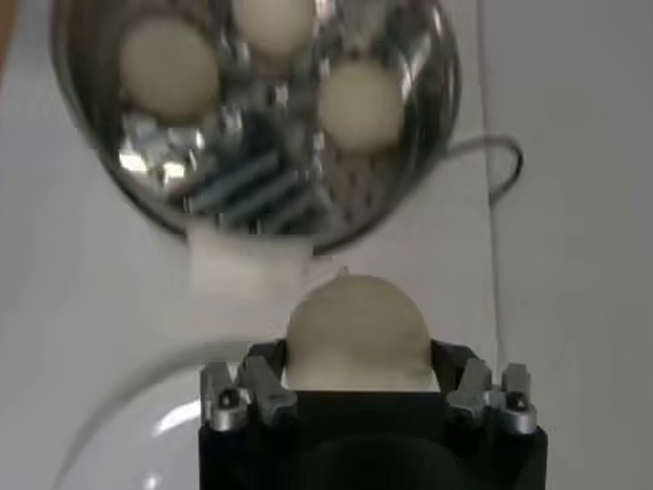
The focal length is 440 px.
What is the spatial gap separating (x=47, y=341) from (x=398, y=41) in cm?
44.4

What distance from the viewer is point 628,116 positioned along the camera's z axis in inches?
25.92

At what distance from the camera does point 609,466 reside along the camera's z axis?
482mm

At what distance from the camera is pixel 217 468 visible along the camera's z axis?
0.130 m

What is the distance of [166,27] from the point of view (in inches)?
13.63

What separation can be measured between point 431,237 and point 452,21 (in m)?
0.345

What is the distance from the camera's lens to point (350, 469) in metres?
0.122

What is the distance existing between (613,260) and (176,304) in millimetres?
576

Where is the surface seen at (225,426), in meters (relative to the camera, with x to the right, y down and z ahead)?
(-0.033, 0.059, 0.141)

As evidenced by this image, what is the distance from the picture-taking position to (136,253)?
0.477 m

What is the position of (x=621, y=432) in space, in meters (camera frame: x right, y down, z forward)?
(0.350, 0.221, 0.501)

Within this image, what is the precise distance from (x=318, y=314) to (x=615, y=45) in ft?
2.448

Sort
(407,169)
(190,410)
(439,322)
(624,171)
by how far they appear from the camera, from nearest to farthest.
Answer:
(407,169) < (190,410) < (439,322) < (624,171)

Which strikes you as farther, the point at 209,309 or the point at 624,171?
the point at 624,171

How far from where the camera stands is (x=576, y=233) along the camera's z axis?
0.593m

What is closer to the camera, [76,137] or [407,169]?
[407,169]

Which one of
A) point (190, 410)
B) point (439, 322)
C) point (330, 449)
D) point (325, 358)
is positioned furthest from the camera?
point (439, 322)

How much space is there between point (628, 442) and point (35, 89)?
2.616 feet

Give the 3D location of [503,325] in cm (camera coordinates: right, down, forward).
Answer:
(21.8, 9.9, 52.8)

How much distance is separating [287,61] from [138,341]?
0.316 m

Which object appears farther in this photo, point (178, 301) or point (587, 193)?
point (587, 193)

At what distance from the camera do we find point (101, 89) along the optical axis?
0.339 metres

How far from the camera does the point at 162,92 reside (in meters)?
0.349
